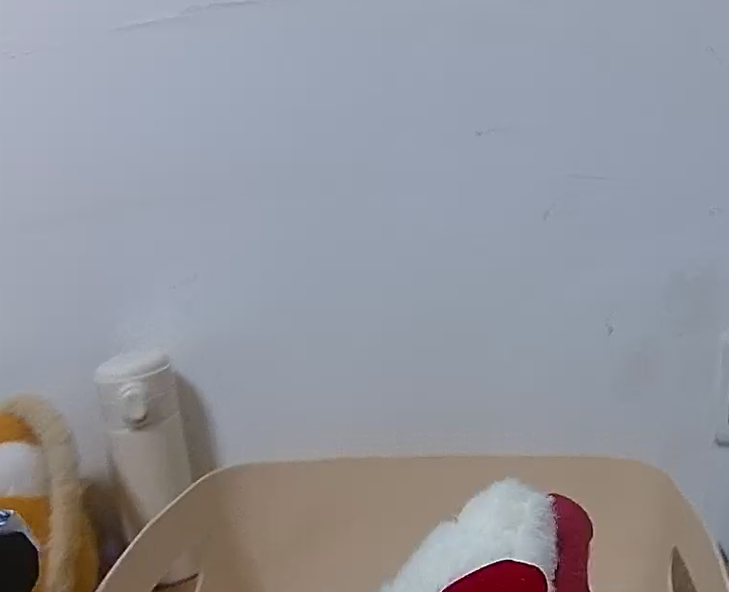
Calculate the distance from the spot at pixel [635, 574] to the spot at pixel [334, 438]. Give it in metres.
Roughly 0.256 metres
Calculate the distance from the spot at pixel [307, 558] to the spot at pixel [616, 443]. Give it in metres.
Roughly 0.249 metres
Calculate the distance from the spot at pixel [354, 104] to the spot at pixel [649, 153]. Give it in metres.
Roughly 0.214 metres
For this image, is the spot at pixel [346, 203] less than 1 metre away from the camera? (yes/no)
Yes
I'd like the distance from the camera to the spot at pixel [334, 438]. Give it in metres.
Roughly 0.552 metres
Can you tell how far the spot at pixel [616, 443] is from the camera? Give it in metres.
Roughly 0.512 metres
